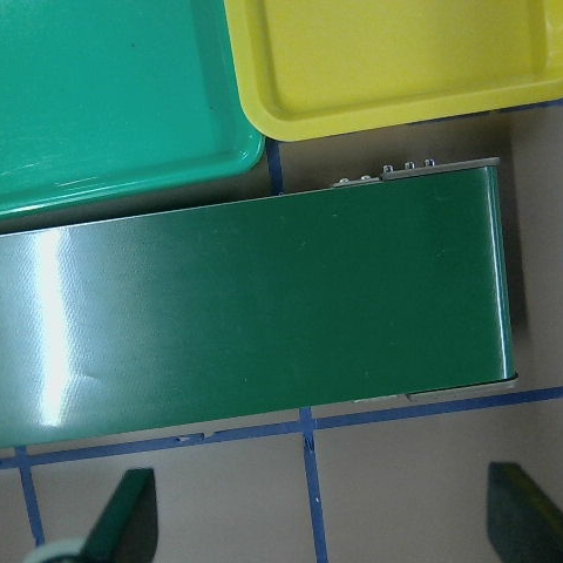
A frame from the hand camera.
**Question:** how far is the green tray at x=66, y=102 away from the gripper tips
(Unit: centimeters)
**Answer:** 37.1 cm

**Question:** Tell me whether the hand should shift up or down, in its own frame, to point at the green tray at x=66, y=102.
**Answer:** up

